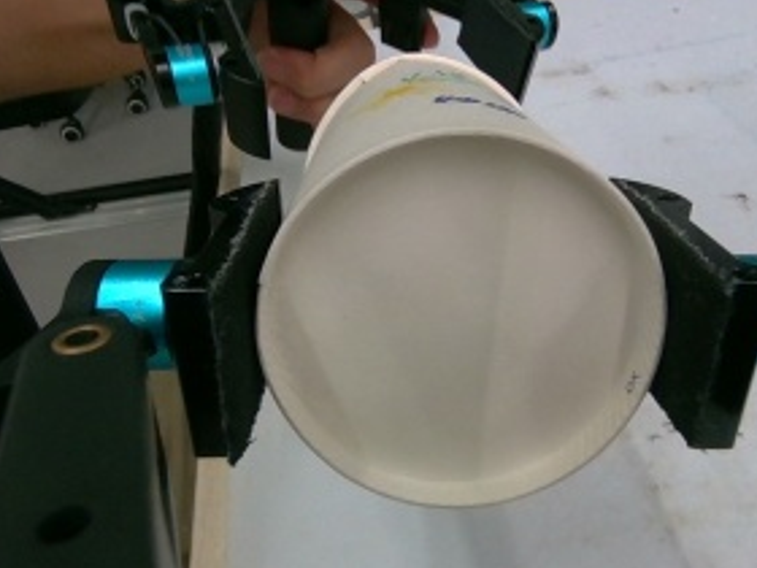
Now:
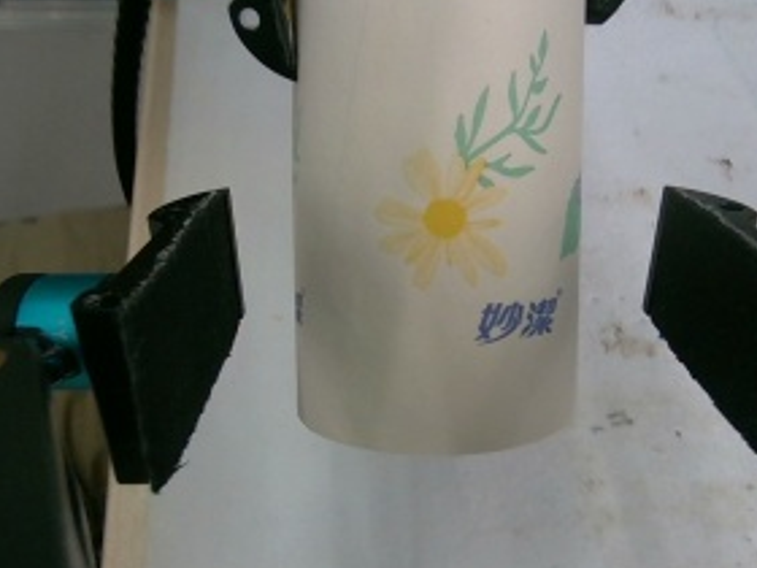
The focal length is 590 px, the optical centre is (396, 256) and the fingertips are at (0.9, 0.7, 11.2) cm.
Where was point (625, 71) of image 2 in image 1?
[631, 139]
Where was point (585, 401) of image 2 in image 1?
[639, 412]
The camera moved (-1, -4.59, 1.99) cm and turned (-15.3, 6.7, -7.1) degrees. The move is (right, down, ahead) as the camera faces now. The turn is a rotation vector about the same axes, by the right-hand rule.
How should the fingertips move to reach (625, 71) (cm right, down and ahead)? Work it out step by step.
Same point in image 1: (631, 139)
Lens distortion: small
Without the rotation = (631, 139) rotated by (15.3, -6.7, 7.1) degrees = (594, -1)
Parallax in y = -1 - 71 = -72 px
Pixels from centre = -1 - 256 = -257 px
Depth = (focal length × move down - pixels from centre × move ahead) / parallax = (590 × (-4.59) - (-257) × 1.99) / (-72) = (-2708.1 - (-511.43)) / (-72) = -2196.67 / (-72) = 30.5 cm
Right of the camera = (x - centre x) × depth / focal length = (625 - 396) × 30.5 / 590 = 11.8 cm
Down from the camera = (y - centre y) × depth / focal length = (71 - 256) × 30.5 / 590 = -9.6 cm
From the fingertips = (right, down, depth) - fingertips = (11.8, -9.6, 30.5) - (0.9, 0.7, 11.2) = (10.9, -10.3, 19.3) cm
Would the fingertips close on that exact spot? no
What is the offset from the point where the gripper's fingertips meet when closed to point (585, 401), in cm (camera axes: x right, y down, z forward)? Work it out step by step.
Same point in image 1: (639, 412)
Lens distortion: small
Without the rotation = (639, 412) rotated by (15.3, -6.7, 7.1) degrees = (544, 271)
Parallax in y = 271 - 401 = -130 px
Pixels from centre = 271 - 256 = 15 px
Depth = (focal length × move down - pixels from centre × move ahead) / parallax = (590 × (-4.59) - 15 × 1.99) / (-130) = (-2708.1 - 29.85) / (-130) = -2737.95 / (-130) = 21.1 cm
Right of the camera = (x - centre x) × depth / focal length = (585 - 396) × 21.1 / 590 = 6.8 cm
Down from the camera = (y - centre y) × depth / focal length = (401 - 256) × 21.1 / 590 = 5.2 cm
From the fingertips = (right, down, depth) - fingertips = (6.8, 5.2, 21.1) - (0.9, 0.7, 11.2) = (5.9, 4.5, 9.9) cm
Would the fingertips close on that exact spot? no
